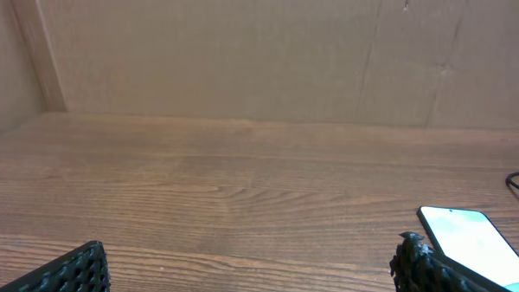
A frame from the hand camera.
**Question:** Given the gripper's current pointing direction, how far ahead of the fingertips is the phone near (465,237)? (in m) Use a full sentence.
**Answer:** The remaining forward travel before the fingers are even with the phone near (465,237) is 0.167 meters.

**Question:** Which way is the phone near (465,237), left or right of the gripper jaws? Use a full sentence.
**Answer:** In the photo, the phone near (465,237) is found to the right of the gripper.

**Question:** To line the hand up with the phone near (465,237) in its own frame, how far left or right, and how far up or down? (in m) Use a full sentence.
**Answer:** The sideways and vertical offset from the gripper's axis to the phone near (465,237) is 0.247 meters to the right and 0.144 meters down.

